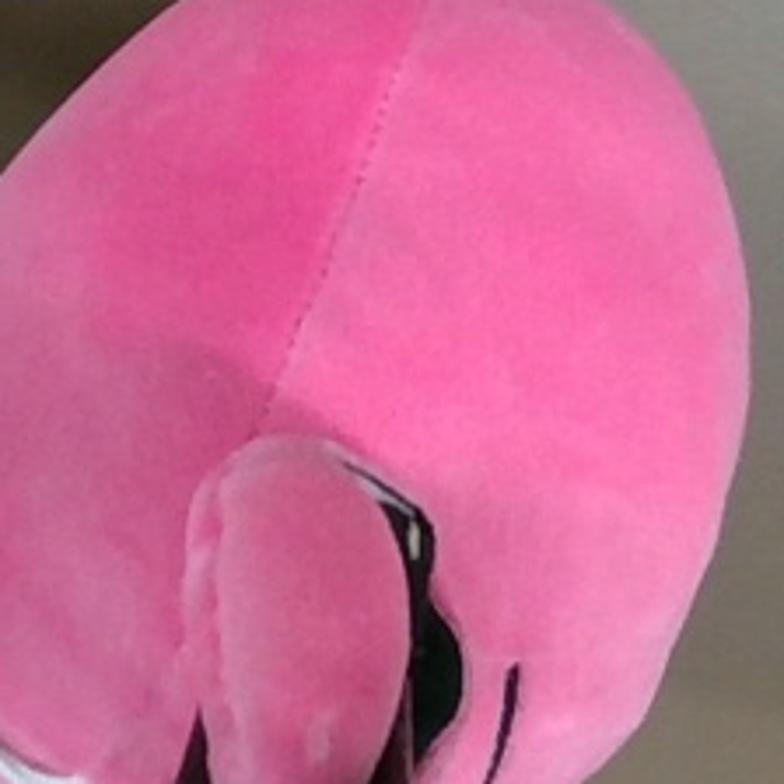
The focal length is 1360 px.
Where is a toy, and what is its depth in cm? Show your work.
Location: (313, 390)
Endpoints: (21, 156), (631, 728)
Size in the image = sqrt((631 - 21)**2 + (728 - 156)**2) = 836 px
Physical size ~ 12.2 cm
Distance from the camera = focal length * physical size / size in the image = 1360 * 12.2 / 836 = 19.8 cm
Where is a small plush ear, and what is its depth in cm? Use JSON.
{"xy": [299, 607], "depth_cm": 13.9}
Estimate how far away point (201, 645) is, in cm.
14.3
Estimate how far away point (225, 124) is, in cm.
20.4
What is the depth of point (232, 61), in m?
0.212
